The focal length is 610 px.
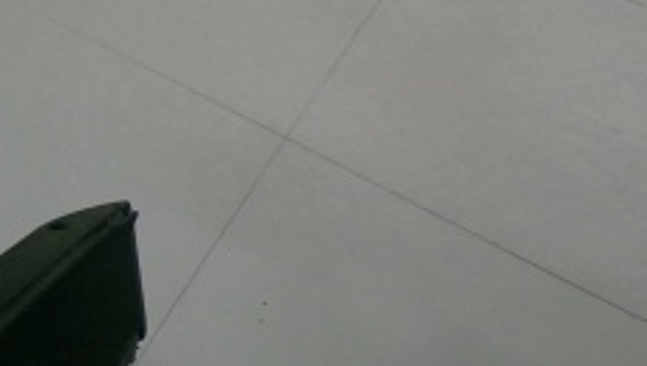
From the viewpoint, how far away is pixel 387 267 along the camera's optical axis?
0.171 m

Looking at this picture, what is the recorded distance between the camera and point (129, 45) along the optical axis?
0.218 metres

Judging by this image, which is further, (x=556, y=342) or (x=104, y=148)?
(x=104, y=148)

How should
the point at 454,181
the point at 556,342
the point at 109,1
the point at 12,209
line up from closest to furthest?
the point at 556,342
the point at 454,181
the point at 12,209
the point at 109,1

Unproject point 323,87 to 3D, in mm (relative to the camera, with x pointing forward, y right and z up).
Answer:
(197, 0, 31)

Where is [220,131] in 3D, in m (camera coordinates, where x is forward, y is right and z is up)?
(0.198, -0.032, 0.016)

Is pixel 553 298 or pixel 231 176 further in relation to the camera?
pixel 231 176

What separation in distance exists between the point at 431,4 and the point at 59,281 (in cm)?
15.9

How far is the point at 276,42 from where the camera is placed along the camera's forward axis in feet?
0.679

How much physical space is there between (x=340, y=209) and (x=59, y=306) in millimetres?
112

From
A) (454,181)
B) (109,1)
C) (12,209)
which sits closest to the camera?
(454,181)

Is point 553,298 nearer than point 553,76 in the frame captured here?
Yes

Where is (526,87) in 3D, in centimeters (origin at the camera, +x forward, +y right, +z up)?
(18.3, 6.3, 3.0)

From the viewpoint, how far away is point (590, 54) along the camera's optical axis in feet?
0.599

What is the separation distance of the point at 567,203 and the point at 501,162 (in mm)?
23

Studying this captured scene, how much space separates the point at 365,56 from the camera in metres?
0.198

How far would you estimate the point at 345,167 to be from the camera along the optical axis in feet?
0.608

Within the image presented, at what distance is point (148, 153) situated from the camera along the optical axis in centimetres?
20.1

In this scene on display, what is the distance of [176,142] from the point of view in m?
0.200

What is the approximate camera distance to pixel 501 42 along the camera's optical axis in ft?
0.624

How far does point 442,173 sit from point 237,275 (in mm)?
68

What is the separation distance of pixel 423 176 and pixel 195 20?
3.92 inches
